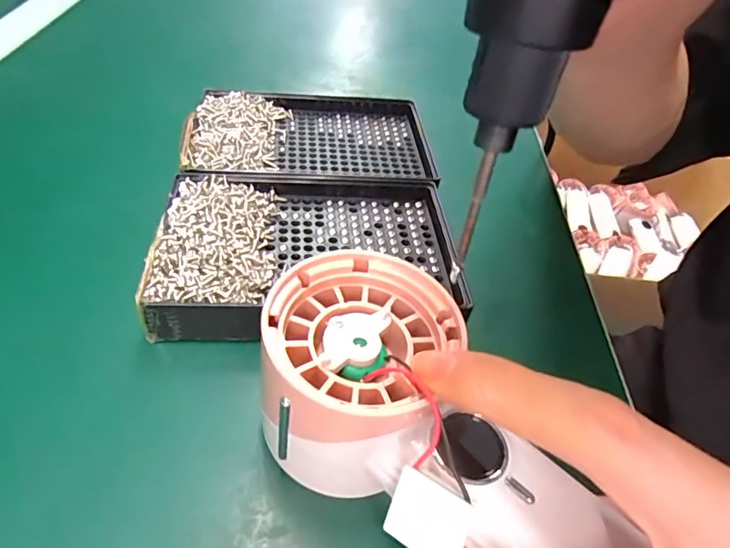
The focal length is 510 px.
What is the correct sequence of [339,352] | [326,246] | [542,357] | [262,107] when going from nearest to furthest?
1. [339,352]
2. [326,246]
3. [542,357]
4. [262,107]

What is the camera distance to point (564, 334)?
0.897ft

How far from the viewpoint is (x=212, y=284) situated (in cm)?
20.5

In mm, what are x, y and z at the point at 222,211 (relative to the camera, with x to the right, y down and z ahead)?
(-67, -29, 233)

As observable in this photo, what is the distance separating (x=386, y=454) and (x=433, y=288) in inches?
2.16

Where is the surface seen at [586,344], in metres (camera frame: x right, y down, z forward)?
(0.111, 0.035, 0.266)

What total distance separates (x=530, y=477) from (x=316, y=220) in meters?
0.154

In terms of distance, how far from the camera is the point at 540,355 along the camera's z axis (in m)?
0.275

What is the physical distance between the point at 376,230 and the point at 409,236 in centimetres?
1.7

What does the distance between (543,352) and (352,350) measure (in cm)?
15.1

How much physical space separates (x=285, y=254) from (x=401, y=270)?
0.077m

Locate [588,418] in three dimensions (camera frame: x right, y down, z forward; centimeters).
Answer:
(4.9, 3.1, 11.5)

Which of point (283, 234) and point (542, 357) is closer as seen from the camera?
point (283, 234)

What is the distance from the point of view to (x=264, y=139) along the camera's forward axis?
290 millimetres

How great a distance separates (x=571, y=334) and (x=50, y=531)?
2.440ft

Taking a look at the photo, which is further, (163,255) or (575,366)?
(575,366)

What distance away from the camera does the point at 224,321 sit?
20.0cm

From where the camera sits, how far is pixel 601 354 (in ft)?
0.855

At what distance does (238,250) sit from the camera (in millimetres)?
223

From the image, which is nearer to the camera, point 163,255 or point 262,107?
point 163,255

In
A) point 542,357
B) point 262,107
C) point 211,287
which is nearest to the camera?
point 211,287

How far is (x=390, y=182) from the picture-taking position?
0.887 feet

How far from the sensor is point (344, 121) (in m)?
0.320
